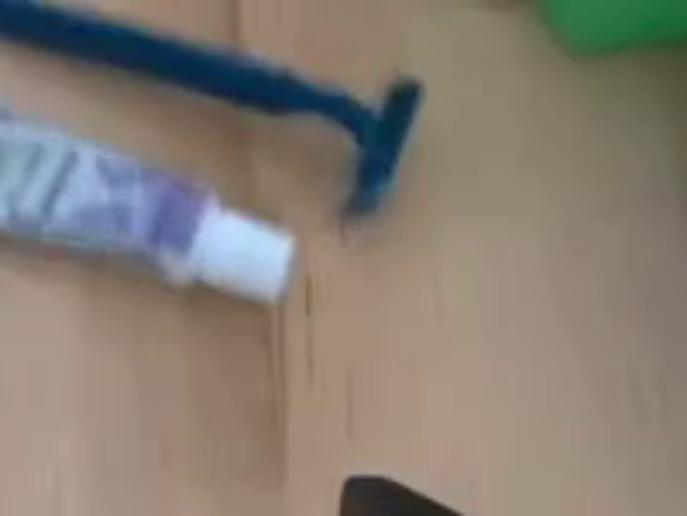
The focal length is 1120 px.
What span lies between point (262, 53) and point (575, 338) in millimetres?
107

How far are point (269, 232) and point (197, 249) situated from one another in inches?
0.69

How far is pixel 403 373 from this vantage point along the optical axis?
0.887 ft

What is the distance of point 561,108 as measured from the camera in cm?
32.3

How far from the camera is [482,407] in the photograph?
0.272 metres

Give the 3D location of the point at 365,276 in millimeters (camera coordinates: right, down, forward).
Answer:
(4, 5, 280)

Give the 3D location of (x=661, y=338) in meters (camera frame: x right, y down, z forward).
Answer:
(0.074, 0.020, 0.296)

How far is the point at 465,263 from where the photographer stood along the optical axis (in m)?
0.291

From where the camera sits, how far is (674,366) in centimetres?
29.3

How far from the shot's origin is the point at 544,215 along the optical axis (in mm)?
305

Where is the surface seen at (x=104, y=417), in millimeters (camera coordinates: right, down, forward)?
(-52, 35, 242)

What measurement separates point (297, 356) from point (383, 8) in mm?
111

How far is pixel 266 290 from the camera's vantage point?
0.254m

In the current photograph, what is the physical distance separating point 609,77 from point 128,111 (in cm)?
13.4

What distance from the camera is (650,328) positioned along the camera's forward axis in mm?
297

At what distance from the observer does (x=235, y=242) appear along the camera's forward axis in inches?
9.92

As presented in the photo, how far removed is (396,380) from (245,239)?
0.163ft

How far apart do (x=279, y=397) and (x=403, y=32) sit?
116mm
